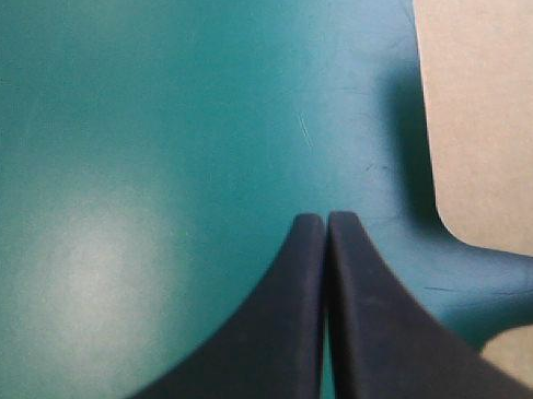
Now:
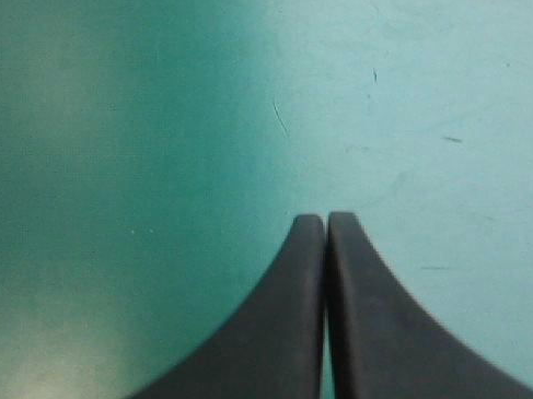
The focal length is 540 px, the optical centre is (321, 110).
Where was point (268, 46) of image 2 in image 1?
[298, 55]
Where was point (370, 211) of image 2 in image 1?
[383, 228]
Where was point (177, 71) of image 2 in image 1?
[210, 78]
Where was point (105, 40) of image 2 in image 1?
[141, 42]
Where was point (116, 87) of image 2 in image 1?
[153, 93]
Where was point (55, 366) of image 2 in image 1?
[111, 344]
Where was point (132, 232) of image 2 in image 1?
[172, 233]
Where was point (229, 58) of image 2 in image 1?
[259, 66]
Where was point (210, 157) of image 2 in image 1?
[240, 168]
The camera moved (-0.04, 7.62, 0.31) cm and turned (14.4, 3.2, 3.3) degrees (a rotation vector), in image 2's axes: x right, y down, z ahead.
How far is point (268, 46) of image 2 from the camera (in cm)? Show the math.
In image 1: (298, 55)
Lens distortion: small
Without the rotation = (298, 55) rotated by (-14.4, -3.2, -3.3) degrees = (268, 194)
Shift in y = 194 − 46 = 148 px
Pixels from centre = 194 − 110 = 84 px
Depth = (focal length × move down − pixels from centre × move ahead) / shift = (540 × 7.62 − 84 × 0.31) / 148 = (4114.8 − 26.04) / 148 = 4088.76 / 148 = 27.6 cm
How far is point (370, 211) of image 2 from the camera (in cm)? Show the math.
In image 1: (383, 228)
Lens distortion: small
Without the rotation = (383, 228) rotated by (-14.4, -3.2, -3.3) degrees = (368, 377)
Shift in y = 377 − 211 = 166 px
Pixels from centre = 377 − 110 = 267 px
Depth = (focal length × move down − pixels from centre × move ahead) / shift = (540 × 7.62 − 267 × 0.31) / 166 = (4114.8 − 82.77) / 166 = 4032.03 / 166 = 24.3 cm
